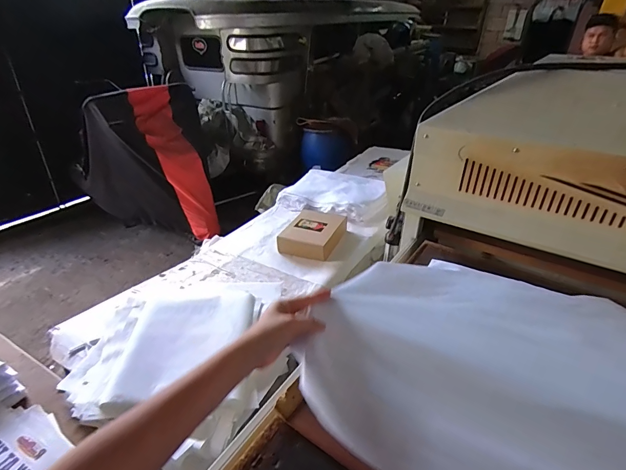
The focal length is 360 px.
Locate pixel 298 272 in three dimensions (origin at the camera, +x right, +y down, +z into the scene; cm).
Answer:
(-5.4, 14.2, 135.3)

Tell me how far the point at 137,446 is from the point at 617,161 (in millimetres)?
996

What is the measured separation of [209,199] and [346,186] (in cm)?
133.5

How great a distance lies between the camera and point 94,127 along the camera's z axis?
2.396 meters

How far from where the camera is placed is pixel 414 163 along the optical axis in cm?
104.1

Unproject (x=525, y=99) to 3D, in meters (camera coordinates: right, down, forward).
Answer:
(0.549, -0.350, 0.931)

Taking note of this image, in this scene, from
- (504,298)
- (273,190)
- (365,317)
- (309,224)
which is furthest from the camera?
(273,190)

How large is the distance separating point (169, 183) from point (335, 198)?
1486mm

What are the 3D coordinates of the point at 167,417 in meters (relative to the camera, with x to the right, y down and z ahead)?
(-0.145, 0.183, 0.360)

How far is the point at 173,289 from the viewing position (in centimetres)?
116.5

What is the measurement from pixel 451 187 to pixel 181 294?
0.876 meters

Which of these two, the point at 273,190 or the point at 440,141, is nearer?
the point at 440,141

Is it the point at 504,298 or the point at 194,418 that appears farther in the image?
the point at 504,298

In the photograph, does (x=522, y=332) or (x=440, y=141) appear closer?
(x=522, y=332)

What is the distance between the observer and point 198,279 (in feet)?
4.310

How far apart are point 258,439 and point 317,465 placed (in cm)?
9.5

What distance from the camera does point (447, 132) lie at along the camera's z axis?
0.960 meters

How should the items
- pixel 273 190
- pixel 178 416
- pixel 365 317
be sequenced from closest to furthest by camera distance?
pixel 178 416
pixel 365 317
pixel 273 190

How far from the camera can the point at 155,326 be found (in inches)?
37.90

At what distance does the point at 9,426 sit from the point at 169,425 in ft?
2.128

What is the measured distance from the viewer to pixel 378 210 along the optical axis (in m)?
1.637

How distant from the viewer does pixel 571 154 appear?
2.712 ft

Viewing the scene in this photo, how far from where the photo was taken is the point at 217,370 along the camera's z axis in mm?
403
